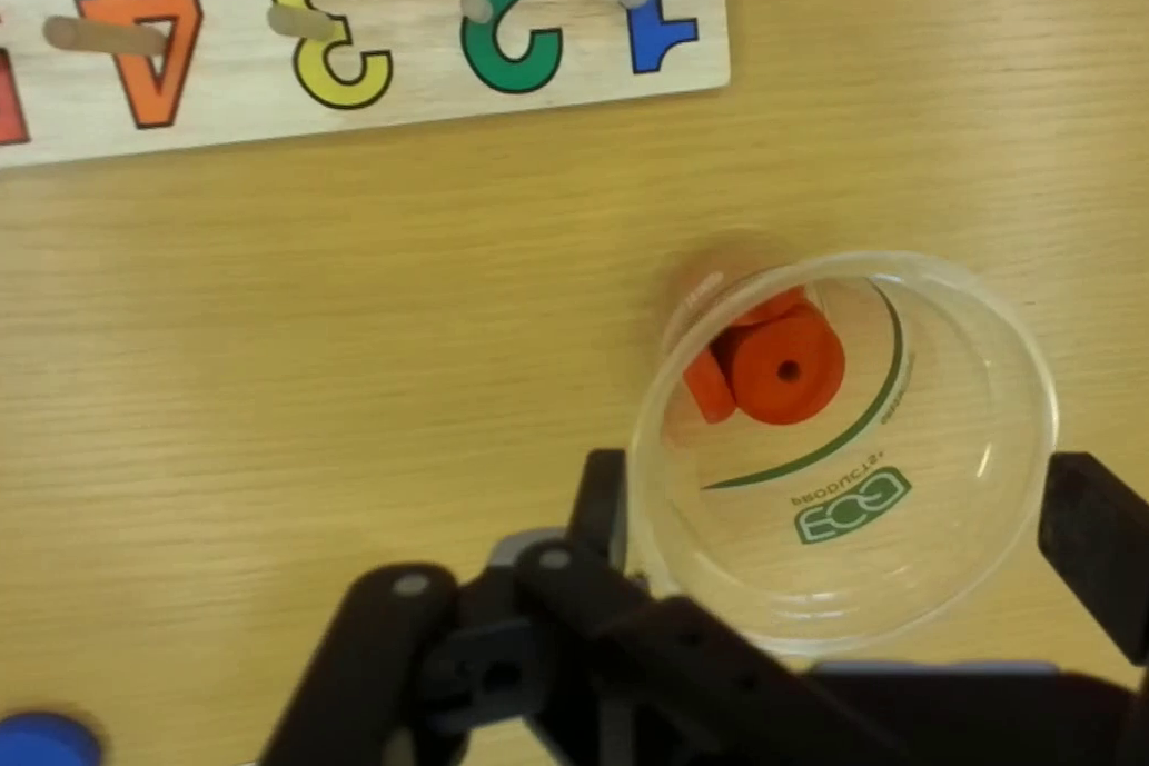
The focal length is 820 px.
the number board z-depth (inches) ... 8.6
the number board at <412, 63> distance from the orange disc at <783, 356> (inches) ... 5.2
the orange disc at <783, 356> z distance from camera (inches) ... 9.7
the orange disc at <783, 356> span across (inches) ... 1.4
